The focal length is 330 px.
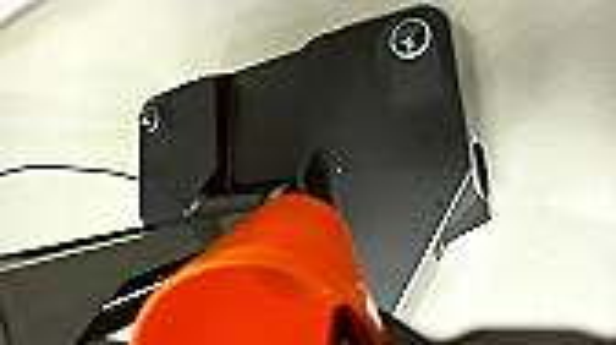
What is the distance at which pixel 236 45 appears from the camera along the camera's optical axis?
940 mm

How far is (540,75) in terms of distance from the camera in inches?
24.23

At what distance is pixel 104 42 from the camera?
1208 millimetres

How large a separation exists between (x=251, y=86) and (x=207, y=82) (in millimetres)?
87

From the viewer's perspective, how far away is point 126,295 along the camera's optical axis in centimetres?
24.3

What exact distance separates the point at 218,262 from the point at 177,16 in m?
1.13

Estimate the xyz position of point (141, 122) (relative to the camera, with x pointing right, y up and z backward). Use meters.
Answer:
(-0.361, 0.108, -0.718)

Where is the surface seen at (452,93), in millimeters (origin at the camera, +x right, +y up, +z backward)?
(190, 103, -432)

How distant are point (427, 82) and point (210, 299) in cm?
41.0

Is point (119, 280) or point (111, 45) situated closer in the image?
point (119, 280)

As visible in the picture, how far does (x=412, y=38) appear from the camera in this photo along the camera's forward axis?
1.488 feet

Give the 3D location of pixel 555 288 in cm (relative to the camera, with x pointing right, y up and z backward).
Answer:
(45.6, -21.3, -60.7)

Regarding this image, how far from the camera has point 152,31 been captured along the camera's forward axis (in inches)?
42.94

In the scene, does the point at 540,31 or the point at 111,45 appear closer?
the point at 540,31

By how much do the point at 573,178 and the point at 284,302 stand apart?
66.2 cm

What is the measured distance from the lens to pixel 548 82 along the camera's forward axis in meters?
0.61

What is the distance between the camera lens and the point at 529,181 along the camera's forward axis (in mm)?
623

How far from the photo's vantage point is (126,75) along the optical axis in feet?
3.80

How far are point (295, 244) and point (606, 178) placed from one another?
2.279 feet

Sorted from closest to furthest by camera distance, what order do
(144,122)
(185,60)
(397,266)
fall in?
(397,266) < (144,122) < (185,60)

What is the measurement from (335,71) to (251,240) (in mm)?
436

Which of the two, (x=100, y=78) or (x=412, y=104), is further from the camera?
(x=100, y=78)

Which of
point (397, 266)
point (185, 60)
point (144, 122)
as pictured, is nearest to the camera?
point (397, 266)
